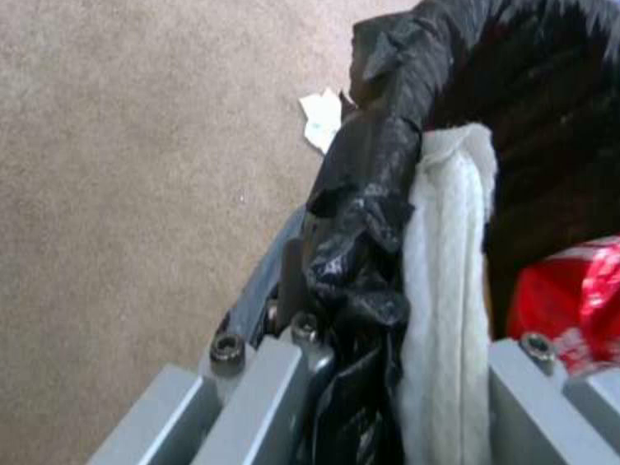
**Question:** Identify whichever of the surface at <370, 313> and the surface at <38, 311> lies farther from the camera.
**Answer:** The surface at <38, 311> is deeper.

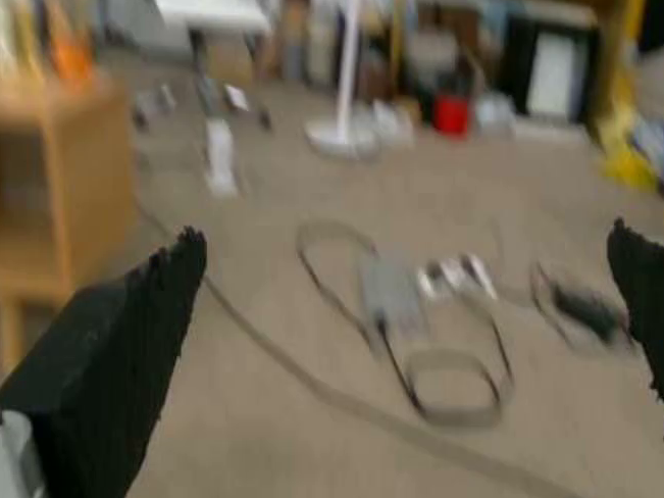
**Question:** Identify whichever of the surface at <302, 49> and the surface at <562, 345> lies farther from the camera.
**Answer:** The surface at <302, 49> is deeper.

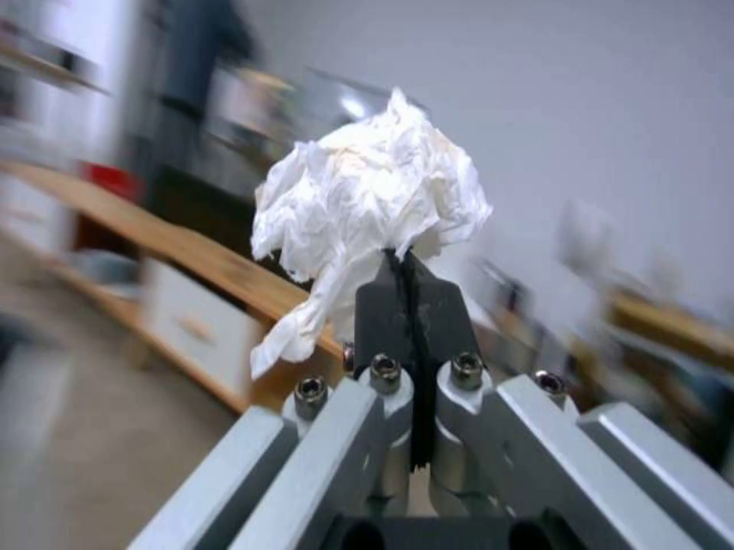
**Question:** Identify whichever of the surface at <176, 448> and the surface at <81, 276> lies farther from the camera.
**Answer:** The surface at <81, 276> is deeper.

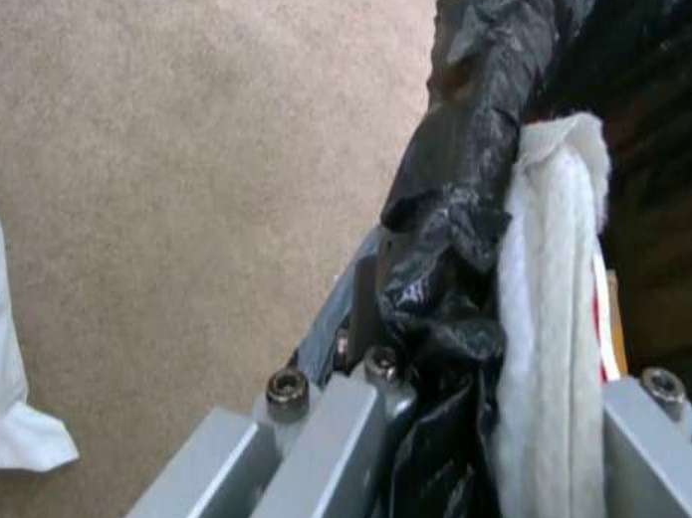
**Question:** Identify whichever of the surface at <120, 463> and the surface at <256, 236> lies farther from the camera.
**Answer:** The surface at <256, 236> is deeper.

